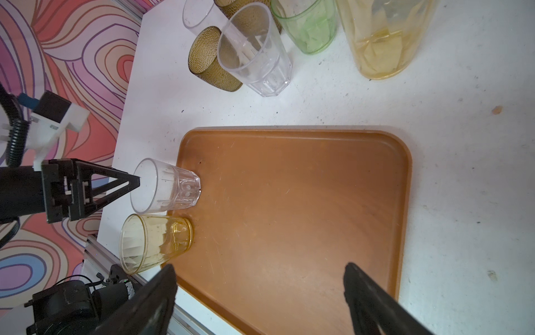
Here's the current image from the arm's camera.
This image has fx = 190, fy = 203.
Please report the left/right offset of the orange-brown rectangular tray near 299,208 from the gripper. (in inches) Leave out the unit. Count right as positive.
Answer: 2.4
What forward distance along the tool axis separates the fingertips from the orange-brown rectangular tray near 299,208? (in inches) Leave out the unit.
Answer: 5.4
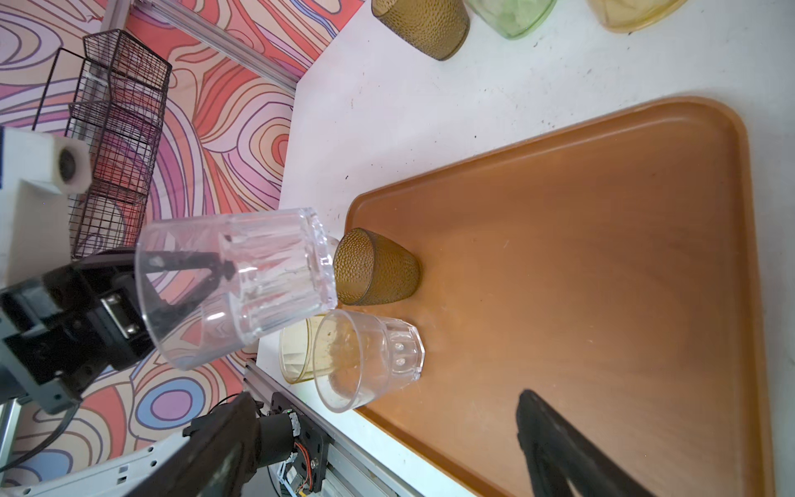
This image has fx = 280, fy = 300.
Please report the left/right offset of the orange-brown rectangular tray near 581,242 from the gripper. (in inches) Leave out the unit. Use signs: + is right.
Answer: 5.8
What forward distance along the tool axis separates the fingertips from the orange-brown rectangular tray near 581,242? (in inches) Leave out the unit.
Answer: 4.7
